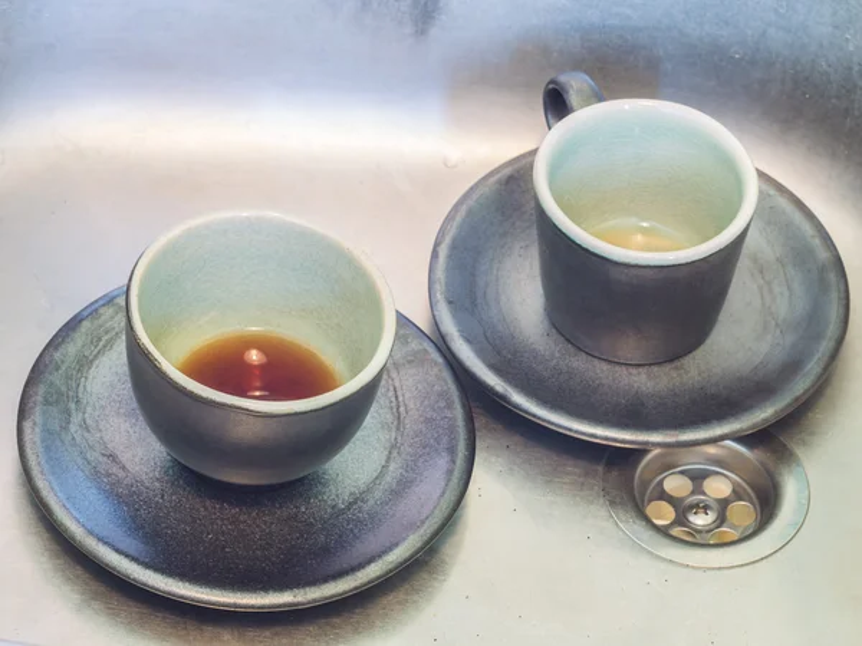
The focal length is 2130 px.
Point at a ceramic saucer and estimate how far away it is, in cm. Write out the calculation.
Position in the image: (239, 521)
Endpoints: (23, 461), (459, 500)
Apparent size = √((459 − 23)² + (500 − 461)²) = 438 px
Actual size ≈ 13.2 cm
Distance from the camera = focal length × actual size / apparent size = 2130 × 13.2 / 438 = 64.2 cm
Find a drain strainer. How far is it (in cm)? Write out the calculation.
Position in the image: (708, 498)
Endpoints: (605, 498), (808, 500)
Apparent size = √((808 − 605)² + (500 − 498)²) = 203 px
Actual size ≈ 6.7 cm
Distance from the camera = focal length × actual size / apparent size = 2130 × 6.7 / 203 = 70.3 cm
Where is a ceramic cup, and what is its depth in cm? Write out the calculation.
Position in the image: (637, 190)
Endpoints: (625, 101), (651, 362)
Apparent size = √((651 − 625)² + (362 − 101)²) = 262 px
Actual size ≈ 8.7 cm
Distance from the camera = focal length × actual size / apparent size = 2130 × 8.7 / 262 = 70.7 cm
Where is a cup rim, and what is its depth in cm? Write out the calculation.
Position in the image: (259, 404)
Endpoints: (127, 300), (391, 349)
Apparent size = √((391 − 127)² + (349 − 300)²) = 269 px
Actual size ≈ 7.7 cm
Distance from the camera = focal length × actual size / apparent size = 2130 × 7.7 / 269 = 61.0 cm
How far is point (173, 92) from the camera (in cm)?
80.6
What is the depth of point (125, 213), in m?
0.78
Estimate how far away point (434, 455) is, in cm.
65.4
